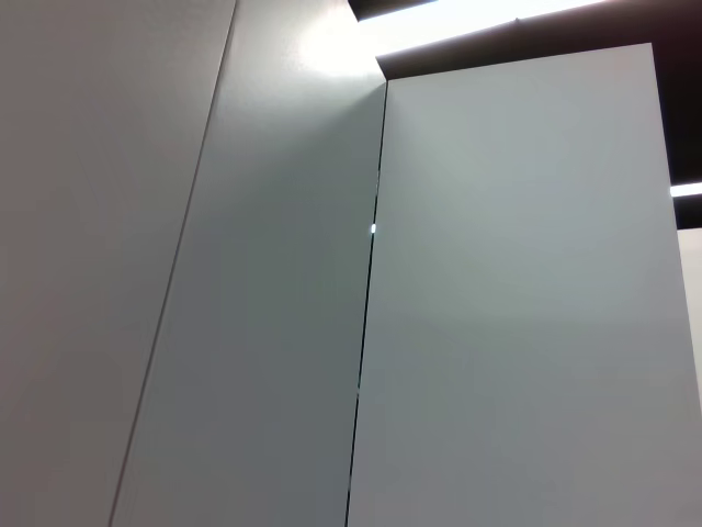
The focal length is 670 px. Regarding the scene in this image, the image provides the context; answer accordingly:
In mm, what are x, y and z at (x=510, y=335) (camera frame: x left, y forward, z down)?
(-216, 868, 89)

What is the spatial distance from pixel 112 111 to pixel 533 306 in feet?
1.93

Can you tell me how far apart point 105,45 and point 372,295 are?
566 mm

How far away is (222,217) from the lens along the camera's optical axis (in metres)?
0.62

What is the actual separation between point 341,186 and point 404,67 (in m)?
2.74

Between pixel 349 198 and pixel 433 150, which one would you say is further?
pixel 433 150

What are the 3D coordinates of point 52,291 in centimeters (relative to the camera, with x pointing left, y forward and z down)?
(18.5, 42.8, 1.6)

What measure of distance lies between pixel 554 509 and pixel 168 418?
1.523 feet

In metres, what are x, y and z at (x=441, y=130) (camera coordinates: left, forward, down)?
(-0.156, 1.069, -0.218)

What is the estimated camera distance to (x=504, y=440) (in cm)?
81.0

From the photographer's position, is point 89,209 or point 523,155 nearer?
point 89,209

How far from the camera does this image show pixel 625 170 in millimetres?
914

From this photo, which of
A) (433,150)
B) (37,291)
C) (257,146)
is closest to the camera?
(37,291)

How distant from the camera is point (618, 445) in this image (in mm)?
763

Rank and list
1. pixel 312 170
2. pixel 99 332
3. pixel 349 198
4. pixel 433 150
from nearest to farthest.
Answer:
pixel 99 332 → pixel 312 170 → pixel 349 198 → pixel 433 150

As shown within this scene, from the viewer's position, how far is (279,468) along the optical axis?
68.5 centimetres

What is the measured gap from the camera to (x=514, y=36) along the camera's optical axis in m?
3.11

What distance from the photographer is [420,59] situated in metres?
3.41

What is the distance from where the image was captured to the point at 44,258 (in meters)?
0.42

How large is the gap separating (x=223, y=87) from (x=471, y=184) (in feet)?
1.54

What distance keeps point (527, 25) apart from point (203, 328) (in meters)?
2.87

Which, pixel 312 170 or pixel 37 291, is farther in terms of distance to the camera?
pixel 312 170

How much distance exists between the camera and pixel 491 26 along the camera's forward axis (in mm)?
3055
